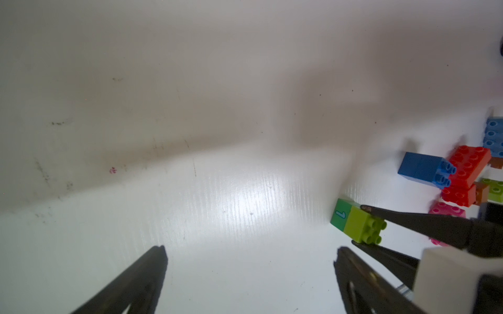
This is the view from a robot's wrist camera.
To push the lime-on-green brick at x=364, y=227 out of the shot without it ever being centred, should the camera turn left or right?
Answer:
left
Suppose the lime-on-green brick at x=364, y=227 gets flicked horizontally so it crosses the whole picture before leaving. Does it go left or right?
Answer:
left
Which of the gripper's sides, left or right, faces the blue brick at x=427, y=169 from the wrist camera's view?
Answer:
right
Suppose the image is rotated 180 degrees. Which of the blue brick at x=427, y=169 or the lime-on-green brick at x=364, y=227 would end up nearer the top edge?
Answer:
the lime-on-green brick
